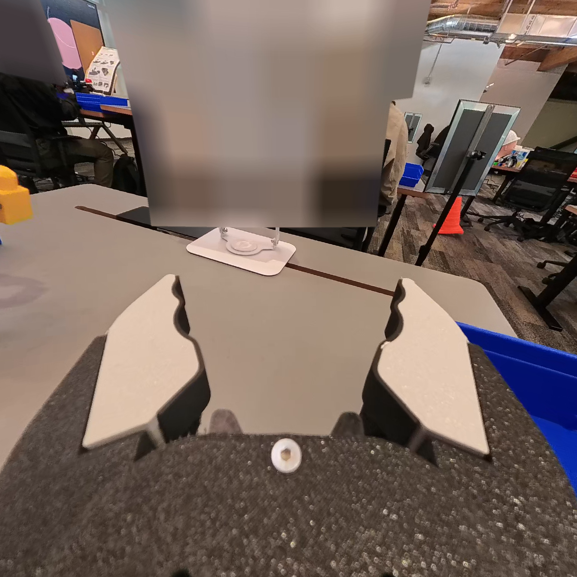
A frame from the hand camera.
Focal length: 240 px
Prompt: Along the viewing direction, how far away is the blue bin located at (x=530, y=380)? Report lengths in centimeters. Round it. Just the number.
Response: 30

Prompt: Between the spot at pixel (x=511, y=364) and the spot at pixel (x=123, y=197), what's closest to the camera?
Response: spot at pixel (x=511, y=364)

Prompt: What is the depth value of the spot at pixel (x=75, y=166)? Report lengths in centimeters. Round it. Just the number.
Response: 304

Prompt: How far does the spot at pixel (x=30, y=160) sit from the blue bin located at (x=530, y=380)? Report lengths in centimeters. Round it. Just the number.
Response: 282

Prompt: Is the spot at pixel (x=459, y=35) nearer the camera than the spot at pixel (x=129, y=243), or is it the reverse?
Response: spot at pixel (x=129, y=243)

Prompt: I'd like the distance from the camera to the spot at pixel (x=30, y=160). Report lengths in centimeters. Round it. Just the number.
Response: 176

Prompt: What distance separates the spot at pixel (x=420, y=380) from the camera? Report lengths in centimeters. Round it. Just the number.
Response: 7

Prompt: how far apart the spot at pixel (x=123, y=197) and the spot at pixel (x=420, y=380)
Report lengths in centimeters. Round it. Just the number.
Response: 93

